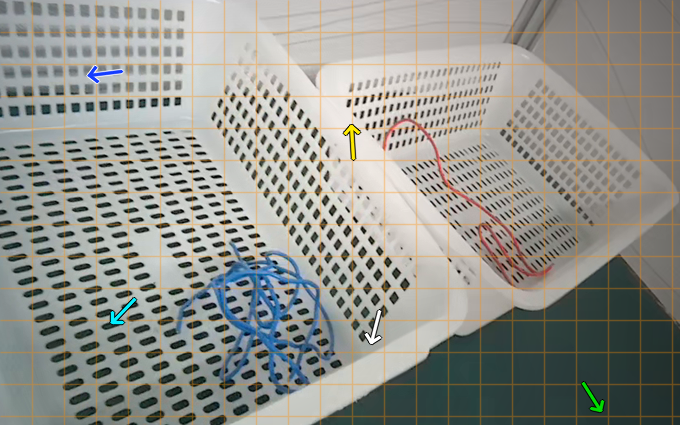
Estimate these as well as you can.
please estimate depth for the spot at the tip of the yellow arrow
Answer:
About 428 millimeters.
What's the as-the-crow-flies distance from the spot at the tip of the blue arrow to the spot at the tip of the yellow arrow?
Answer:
Roughly 208 millimeters in a straight line.
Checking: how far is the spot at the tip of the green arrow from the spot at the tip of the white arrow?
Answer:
About 233 millimeters, straight-line.
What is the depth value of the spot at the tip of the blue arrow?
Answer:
467 millimeters from the camera.
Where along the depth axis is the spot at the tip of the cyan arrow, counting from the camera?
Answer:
I'd estimate 372 millimeters.
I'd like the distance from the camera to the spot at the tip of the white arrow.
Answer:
403 millimeters.
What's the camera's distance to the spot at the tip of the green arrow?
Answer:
Maybe 461 millimeters.
